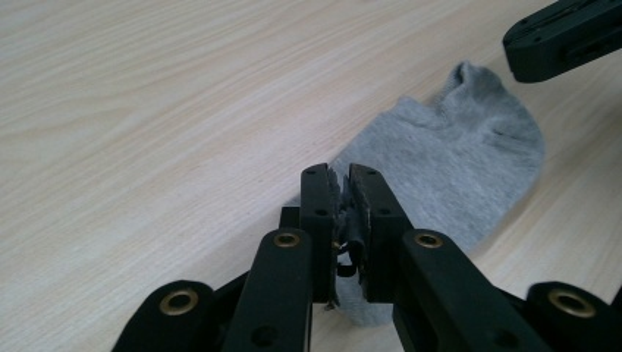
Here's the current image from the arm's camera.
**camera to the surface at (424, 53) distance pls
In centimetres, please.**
about 23.6 centimetres

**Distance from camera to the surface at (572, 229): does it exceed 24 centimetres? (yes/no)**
no

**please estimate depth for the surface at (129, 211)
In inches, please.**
about 6.0 inches

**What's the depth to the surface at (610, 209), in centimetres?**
about 17.4 centimetres

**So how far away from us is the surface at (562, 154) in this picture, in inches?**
about 7.6 inches

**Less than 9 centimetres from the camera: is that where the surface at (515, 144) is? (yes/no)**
no

